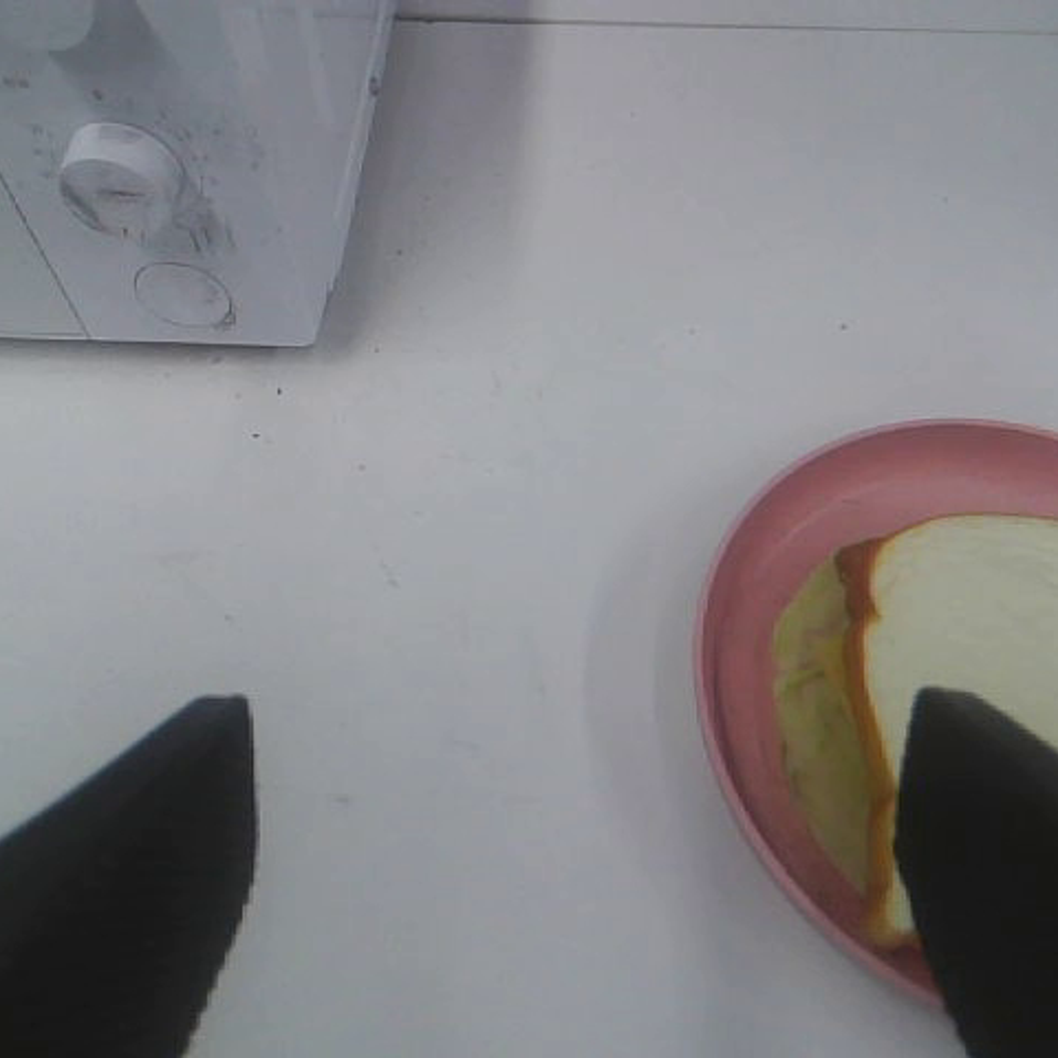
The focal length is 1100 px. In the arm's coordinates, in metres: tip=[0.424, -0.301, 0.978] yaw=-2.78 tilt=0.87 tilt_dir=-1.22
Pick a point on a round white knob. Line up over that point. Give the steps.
Round white knob: at (120, 177)
Going straight down, the gripper lands at: (547, 977)
Offset right in the picture: about -0.140 m
Offset up in the picture: about 0.230 m
Picture right, in the arm's axes = (cos(yaw), sin(yaw)) = (cos(-2.78), sin(-2.78)) = (-0.935, -0.354)
Picture up, in the arm's axes = (-sin(yaw), cos(yaw)) = (0.354, -0.935)
Move = offset right * picture right + offset up * picture up = -0.140 * (-0.935, -0.354) + 0.230 * (0.354, -0.935) = (0.212, -0.165) m
New position = tip + move = (0.424, -0.301) + (0.212, -0.165) = (0.636, -0.466) m
Distance to move = sqrt(0.212^2 + (-0.165)^2) = 0.269 m
Lined up before moving (within 0.02 m)? 0.269 >= 0.02, so no
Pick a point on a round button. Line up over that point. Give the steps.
Round button: at (184, 296)
Going straight down, the gripper lands at: (547, 977)
Offset right in the picture: about -0.142 m
Offset up in the picture: about 0.242 m
Picture right, in the arm's axes = (cos(yaw), sin(yaw)) = (cos(-2.78), sin(-2.78)) = (-0.935, -0.354)
Picture up, in the arm's axes = (-sin(yaw), cos(yaw)) = (0.354, -0.935)
Move = offset right * picture right + offset up * picture up = -0.142 * (-0.935, -0.354) + 0.242 * (0.354, -0.935) = (0.218, -0.176) m
New position = tip + move = (0.424, -0.301) + (0.218, -0.176) = (0.642, -0.477) m
Distance to move = sqrt(0.218^2 + (-0.176)^2) = 0.280 m
Lined up before moving (within 0.02 m)? 0.280 >= 0.02, so no
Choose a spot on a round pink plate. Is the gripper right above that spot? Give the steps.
Round pink plate: at (873, 483)
Going straight down, the gripper lands at: (547, 977)
Offset right in the picture: about 0.123 m
Offset up in the picture: about 0.169 m
Picture right, in the arm's axes = (cos(yaw), sin(yaw)) = (cos(-2.78), sin(-2.78)) = (-0.935, -0.354)
Picture up, in the arm's axes = (-sin(yaw), cos(yaw)) = (0.354, -0.935)
Move = offset right * picture right + offset up * picture up = 0.123 * (-0.935, -0.354) + 0.169 * (0.354, -0.935) = (-0.055, -0.202) m
New position = tip + move = (0.424, -0.301) + (-0.055, -0.202) = (0.369, -0.503) m
Distance to move = sqrt((-0.055)^2 + (-0.202)^2) = 0.209 m
Lined up (within 0.02 m)? 0.209 >= 0.02, so no
